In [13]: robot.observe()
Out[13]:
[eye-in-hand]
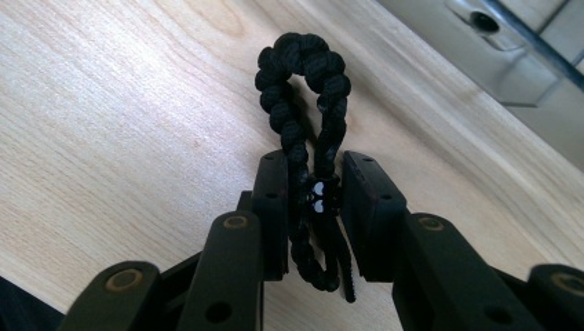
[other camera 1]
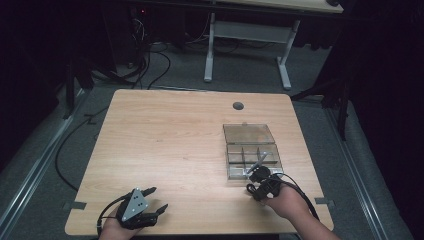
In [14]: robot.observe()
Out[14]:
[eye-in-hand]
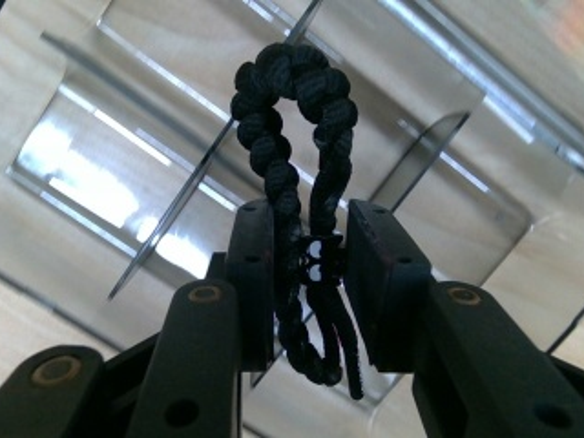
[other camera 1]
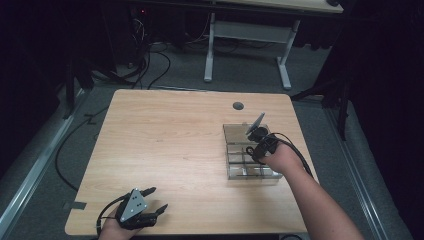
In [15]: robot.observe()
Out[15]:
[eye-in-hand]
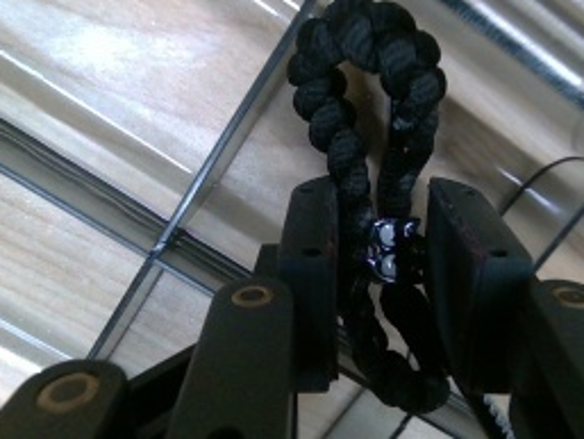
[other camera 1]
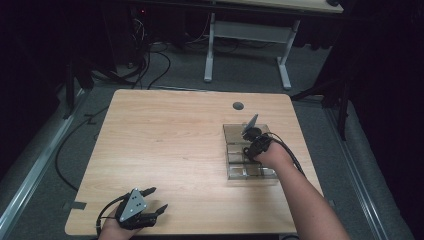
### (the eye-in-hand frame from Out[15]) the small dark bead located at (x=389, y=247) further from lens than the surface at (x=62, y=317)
No

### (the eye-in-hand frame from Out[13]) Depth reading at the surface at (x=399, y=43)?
Roughly 3.9 inches

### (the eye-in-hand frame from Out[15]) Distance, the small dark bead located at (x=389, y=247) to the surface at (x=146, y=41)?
Roughly 2.6 inches

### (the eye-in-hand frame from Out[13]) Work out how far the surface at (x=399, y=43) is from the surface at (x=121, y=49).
Roughly 3.6 inches

